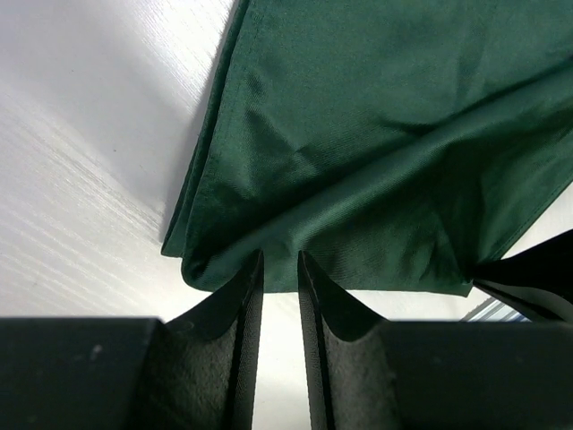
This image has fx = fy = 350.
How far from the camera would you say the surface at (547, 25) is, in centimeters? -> 17.7 cm.
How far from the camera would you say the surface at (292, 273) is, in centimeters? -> 19.4 cm.
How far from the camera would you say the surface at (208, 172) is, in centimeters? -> 15.1 cm.
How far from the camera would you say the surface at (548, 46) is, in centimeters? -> 18.3 cm.
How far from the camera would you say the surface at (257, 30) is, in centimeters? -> 13.0 cm.
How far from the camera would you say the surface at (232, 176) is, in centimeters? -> 15.7 cm.
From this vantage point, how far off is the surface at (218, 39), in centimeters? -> About 12.9 cm.
